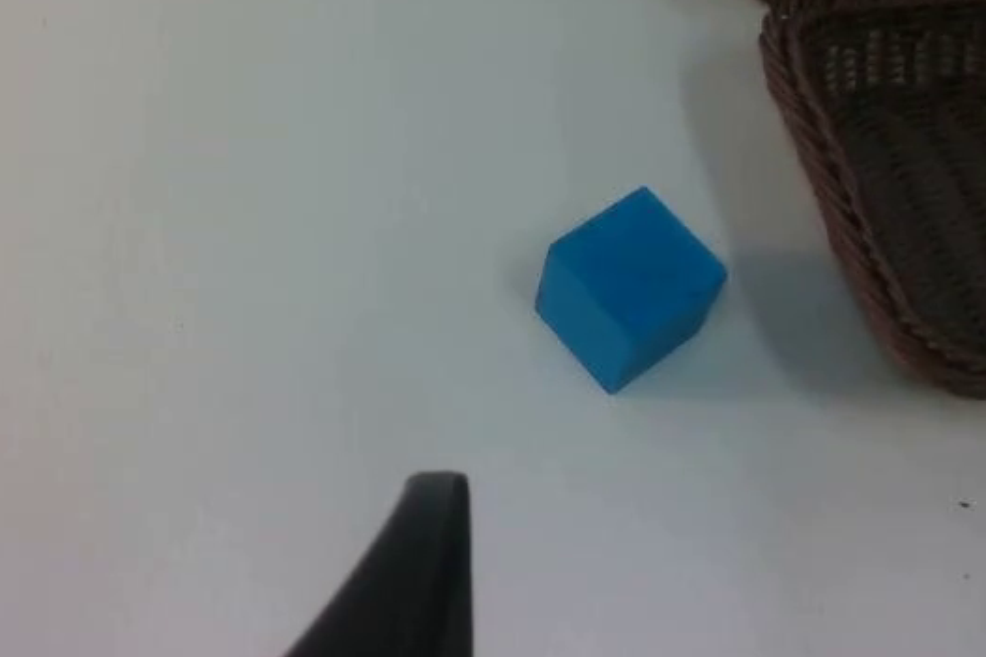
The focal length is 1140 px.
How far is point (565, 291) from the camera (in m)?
0.429
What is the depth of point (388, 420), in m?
0.430
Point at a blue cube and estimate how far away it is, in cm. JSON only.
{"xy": [629, 287], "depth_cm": 41.6}
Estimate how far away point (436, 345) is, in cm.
45.0
